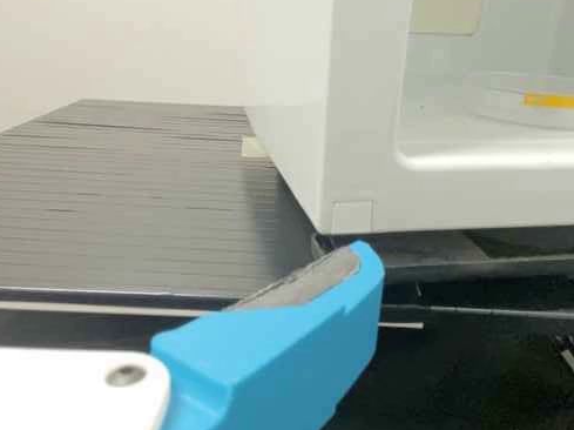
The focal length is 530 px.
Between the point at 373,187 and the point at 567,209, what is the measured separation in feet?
0.314

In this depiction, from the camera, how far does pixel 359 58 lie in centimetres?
21.9

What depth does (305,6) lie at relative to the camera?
0.247m

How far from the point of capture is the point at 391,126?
232mm

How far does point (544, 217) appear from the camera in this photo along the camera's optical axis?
25.4 centimetres

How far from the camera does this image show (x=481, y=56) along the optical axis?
0.501 metres

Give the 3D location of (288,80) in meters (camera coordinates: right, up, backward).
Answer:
(0.001, 0.075, -0.294)

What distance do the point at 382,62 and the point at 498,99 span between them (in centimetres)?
12.9

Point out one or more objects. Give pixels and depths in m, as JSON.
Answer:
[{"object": "petri dish", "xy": [542, 102], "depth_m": 0.303}]

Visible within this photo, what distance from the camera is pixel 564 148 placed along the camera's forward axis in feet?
0.837

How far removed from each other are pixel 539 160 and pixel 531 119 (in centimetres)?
7.5

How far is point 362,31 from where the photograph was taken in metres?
0.215

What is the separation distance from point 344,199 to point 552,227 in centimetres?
11.0

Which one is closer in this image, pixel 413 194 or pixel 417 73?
pixel 413 194

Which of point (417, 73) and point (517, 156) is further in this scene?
point (417, 73)

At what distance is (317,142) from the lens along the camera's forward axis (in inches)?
9.42

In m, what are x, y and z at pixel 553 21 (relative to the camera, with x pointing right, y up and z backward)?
(0.251, 0.182, -0.491)
